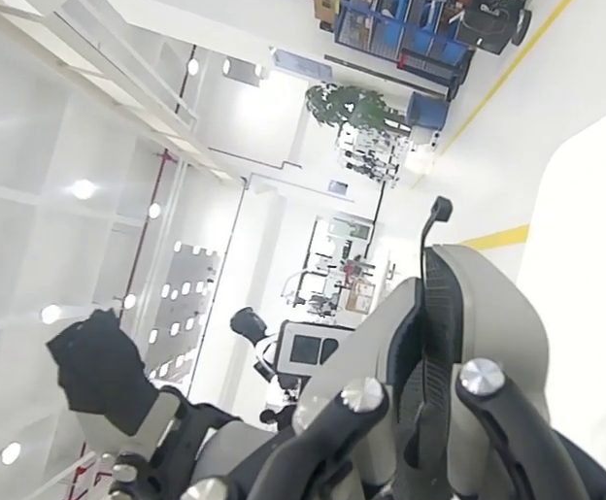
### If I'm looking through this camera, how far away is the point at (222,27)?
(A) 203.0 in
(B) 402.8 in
(A) 203.0 in

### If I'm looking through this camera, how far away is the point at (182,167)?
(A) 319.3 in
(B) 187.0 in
(A) 319.3 in

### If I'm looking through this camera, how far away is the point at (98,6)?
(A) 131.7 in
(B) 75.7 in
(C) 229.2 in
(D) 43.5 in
(C) 229.2 in

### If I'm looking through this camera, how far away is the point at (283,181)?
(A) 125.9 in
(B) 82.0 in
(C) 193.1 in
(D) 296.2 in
(D) 296.2 in

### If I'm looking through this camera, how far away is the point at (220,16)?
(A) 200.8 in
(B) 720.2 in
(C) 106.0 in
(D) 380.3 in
(A) 200.8 in

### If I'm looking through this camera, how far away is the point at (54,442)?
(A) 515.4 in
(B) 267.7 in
(B) 267.7 in

